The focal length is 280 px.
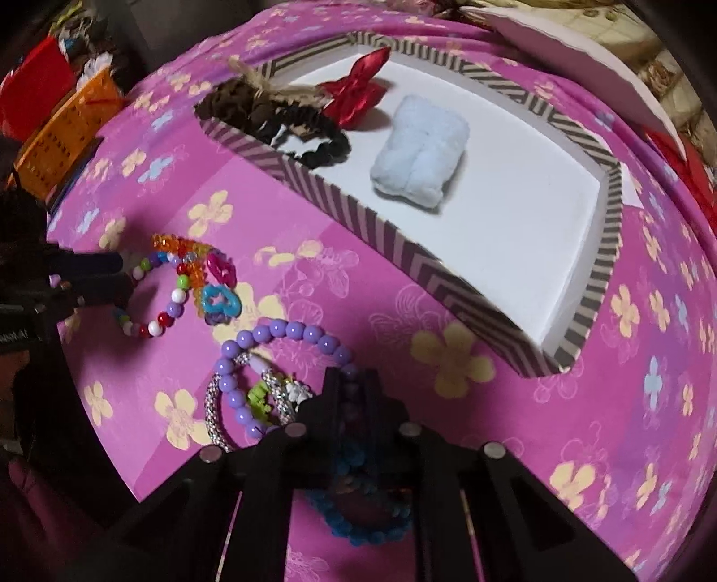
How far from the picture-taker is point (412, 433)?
7.0 cm

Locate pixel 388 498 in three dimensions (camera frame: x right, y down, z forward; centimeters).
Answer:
(2.0, 9.0, 10.4)

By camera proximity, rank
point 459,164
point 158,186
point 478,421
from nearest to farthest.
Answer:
point 478,421, point 459,164, point 158,186

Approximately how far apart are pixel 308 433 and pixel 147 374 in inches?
5.33

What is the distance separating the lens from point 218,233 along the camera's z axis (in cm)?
16.6

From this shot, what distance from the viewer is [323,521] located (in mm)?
109

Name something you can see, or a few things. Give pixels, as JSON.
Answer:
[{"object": "purple bead bracelet", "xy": [287, 330]}, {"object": "silver bracelet", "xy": [215, 403]}]

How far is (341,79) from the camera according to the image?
0.661 ft

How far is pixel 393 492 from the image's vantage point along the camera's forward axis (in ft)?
0.352

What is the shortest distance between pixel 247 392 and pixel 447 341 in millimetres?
108

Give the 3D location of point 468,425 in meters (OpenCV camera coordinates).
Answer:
(0.061, 0.060, 0.119)

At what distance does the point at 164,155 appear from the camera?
208 millimetres

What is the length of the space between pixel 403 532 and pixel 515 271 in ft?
0.513

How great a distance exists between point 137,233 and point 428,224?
22.7 cm

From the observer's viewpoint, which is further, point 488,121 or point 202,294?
point 488,121

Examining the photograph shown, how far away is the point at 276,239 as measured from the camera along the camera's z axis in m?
0.160

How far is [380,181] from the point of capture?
143mm

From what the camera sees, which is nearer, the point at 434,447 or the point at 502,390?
the point at 434,447
